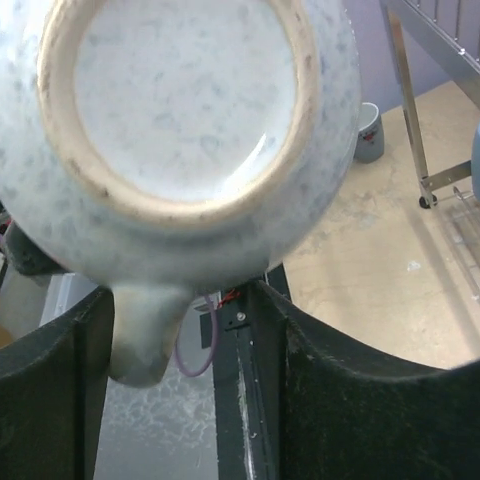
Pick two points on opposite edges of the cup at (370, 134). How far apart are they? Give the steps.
Physical size ~ 10.1 cm
Edges: (367, 163), (375, 105)
Apparent size = sqrt((375 - 367)**2 + (163 - 105)**2) = 59 px
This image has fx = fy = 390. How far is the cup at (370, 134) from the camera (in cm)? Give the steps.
Depth = focal length * physical size / apparent size = 390 * 10.1 / 59 = 66.8 cm
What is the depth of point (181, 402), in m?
0.626
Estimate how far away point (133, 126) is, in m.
0.074
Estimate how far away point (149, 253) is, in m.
0.081
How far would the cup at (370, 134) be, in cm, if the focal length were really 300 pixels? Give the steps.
Depth = focal length * physical size / apparent size = 300 * 10.1 / 59 = 51.4 cm
